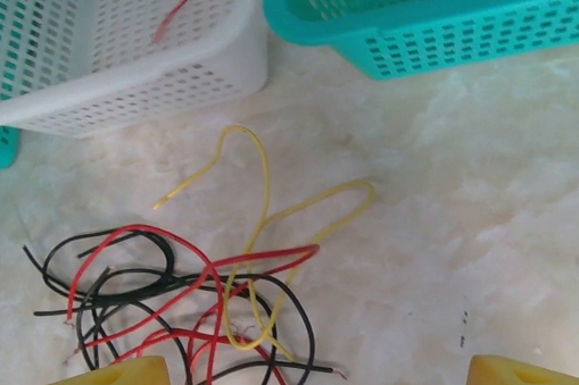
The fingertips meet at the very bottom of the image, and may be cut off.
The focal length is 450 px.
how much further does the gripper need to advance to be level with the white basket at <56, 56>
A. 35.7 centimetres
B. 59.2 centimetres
A. 35.7 centimetres
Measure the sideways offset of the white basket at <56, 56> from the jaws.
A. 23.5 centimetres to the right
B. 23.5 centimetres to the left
B. 23.5 centimetres to the left
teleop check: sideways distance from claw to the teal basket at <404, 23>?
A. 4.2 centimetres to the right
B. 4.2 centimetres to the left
A. 4.2 centimetres to the right
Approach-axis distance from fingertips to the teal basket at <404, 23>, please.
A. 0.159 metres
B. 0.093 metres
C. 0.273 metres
A. 0.159 metres
